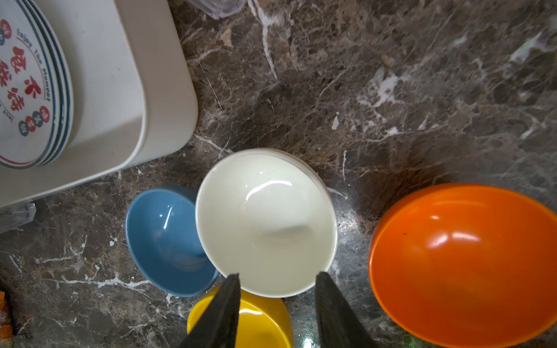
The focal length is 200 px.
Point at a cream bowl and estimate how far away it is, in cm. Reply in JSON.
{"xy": [265, 220], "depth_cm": 18.4}
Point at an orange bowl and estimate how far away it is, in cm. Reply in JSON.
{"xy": [463, 255], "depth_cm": 15.4}
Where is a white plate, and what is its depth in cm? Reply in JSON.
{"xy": [62, 71], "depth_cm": 20.8}
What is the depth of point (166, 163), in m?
0.237
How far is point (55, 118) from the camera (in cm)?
21.0
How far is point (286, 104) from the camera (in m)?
0.187
